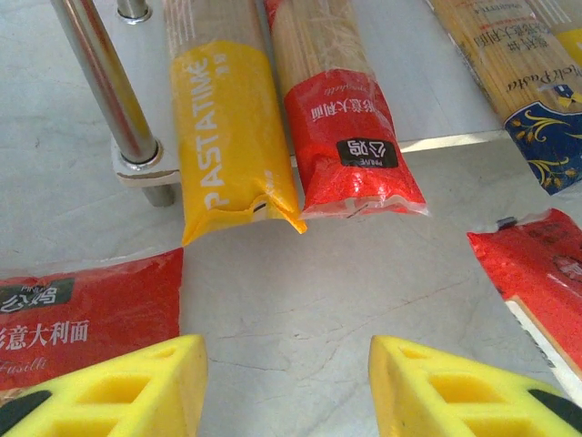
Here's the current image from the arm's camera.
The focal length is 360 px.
A person facing toward the camera: which side of the red pack at (65, 322) is the yellow spaghetti pack at (235, 164) on for them, left or right?
Answer:
left
Which of the yellow spaghetti pack at (235, 164) or the red pack at (65, 322) would a right-to-left scan of the image pass over second?
Answer:
the red pack
